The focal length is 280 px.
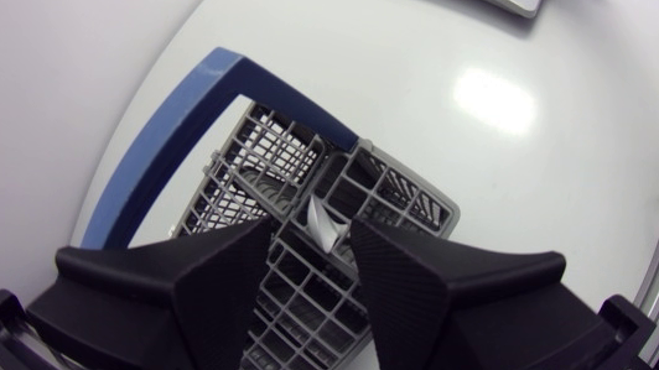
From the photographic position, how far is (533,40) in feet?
0.714

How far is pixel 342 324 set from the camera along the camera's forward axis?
0.129 metres

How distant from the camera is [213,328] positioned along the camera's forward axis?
0.189 ft

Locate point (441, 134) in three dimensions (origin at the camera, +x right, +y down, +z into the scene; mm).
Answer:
(106, -45, 246)

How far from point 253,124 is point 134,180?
126mm

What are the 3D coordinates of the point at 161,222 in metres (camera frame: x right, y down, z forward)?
(-0.252, 0.063, 0.371)

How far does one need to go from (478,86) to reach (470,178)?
95 millimetres

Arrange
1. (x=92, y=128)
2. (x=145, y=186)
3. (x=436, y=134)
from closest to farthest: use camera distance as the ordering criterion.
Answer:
1. (x=145, y=186)
2. (x=436, y=134)
3. (x=92, y=128)

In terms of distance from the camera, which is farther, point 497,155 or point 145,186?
point 497,155

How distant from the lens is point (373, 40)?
29.6cm

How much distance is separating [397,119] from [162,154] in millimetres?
236

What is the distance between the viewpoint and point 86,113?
17.57 inches

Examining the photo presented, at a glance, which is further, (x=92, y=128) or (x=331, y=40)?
(x=92, y=128)

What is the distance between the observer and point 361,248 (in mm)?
101

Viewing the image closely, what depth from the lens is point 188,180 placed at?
1.196 feet

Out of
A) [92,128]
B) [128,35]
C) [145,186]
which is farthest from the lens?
[92,128]

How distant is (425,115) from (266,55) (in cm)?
23.9

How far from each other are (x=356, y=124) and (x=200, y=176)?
8.78 inches

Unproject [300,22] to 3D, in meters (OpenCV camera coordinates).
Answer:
(-0.039, -0.228, 0.348)

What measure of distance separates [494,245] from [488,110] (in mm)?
124

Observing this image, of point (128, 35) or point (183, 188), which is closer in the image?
point (183, 188)

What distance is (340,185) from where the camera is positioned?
0.476ft

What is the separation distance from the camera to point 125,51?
447 mm
